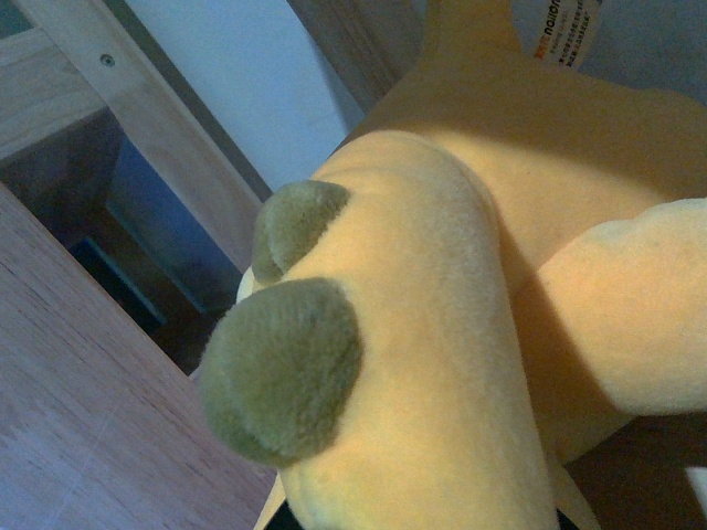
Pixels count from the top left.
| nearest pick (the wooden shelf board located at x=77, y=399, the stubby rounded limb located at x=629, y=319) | stubby rounded limb |
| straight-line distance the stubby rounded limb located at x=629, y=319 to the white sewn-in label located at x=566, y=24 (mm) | 124 |
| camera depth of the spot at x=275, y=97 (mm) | 405 |
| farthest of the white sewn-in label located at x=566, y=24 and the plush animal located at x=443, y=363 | white sewn-in label |
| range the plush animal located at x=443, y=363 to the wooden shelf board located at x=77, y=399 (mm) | 136 |
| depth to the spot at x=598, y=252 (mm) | 101 |
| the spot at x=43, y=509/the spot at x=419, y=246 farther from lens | spot at x=43, y=509 |
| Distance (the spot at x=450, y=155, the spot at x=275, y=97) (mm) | 338 |
